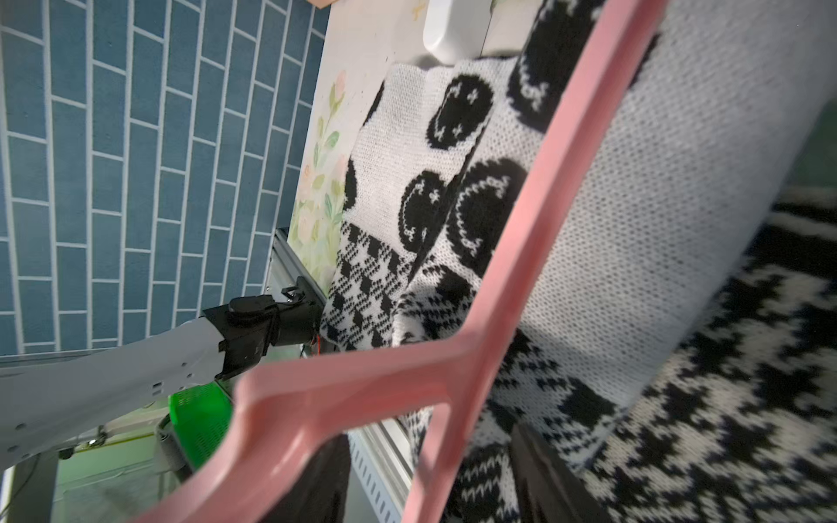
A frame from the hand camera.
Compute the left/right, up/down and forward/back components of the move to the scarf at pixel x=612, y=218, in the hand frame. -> 0.074 meters to the right / 0.053 meters up / 0.051 meters forward
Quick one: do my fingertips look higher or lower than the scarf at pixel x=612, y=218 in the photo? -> lower
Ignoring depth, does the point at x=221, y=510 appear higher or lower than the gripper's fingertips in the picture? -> lower
